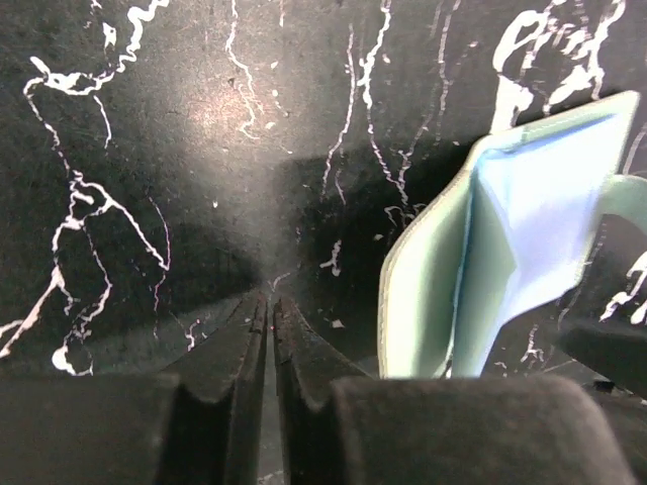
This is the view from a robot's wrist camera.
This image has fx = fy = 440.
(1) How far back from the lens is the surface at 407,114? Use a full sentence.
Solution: In camera coordinates, the surface at 407,114 has a depth of 15.0 cm.
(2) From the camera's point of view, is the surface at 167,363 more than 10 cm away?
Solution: Yes
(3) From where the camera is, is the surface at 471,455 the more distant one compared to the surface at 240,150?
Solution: No
